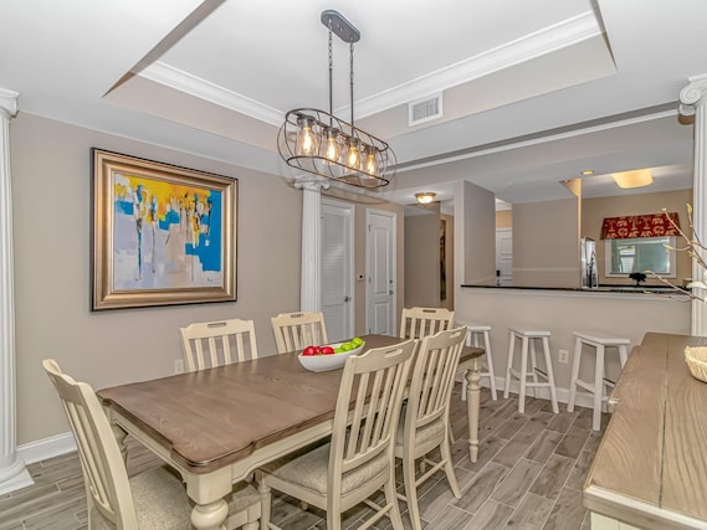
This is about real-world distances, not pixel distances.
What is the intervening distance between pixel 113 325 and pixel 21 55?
6.05ft

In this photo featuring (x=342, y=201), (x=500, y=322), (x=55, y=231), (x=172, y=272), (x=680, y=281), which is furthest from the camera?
(x=680, y=281)

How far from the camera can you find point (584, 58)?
2.16 meters

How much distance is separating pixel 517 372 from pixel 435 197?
2.40m

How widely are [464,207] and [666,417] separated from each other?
11.4 ft

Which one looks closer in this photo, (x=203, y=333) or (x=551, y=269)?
(x=203, y=333)

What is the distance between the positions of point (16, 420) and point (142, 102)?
223 cm

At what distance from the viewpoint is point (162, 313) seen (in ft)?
10.7

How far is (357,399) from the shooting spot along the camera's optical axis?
150 centimetres

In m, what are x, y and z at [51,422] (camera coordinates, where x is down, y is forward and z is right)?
(1.09, 2.72, -2.09)

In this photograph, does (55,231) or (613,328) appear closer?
(55,231)

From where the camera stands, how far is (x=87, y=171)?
286 centimetres

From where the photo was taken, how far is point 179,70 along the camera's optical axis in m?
2.65

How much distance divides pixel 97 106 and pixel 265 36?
1.19 metres

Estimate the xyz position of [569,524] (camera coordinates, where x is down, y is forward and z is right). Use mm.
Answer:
(1285, 1925, 1070)

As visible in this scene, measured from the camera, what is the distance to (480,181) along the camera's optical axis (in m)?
4.44

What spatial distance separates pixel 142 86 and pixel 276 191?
5.63 ft

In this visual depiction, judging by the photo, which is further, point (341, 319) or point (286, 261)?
point (341, 319)

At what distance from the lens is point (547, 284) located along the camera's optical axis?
19.4 feet

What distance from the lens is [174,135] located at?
3.01 meters

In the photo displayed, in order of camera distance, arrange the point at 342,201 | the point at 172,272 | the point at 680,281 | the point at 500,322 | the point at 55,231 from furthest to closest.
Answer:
1. the point at 680,281
2. the point at 342,201
3. the point at 500,322
4. the point at 172,272
5. the point at 55,231

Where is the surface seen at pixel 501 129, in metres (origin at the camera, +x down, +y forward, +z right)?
(-0.99, 2.85, 1.08)

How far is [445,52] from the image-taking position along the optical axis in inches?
95.1
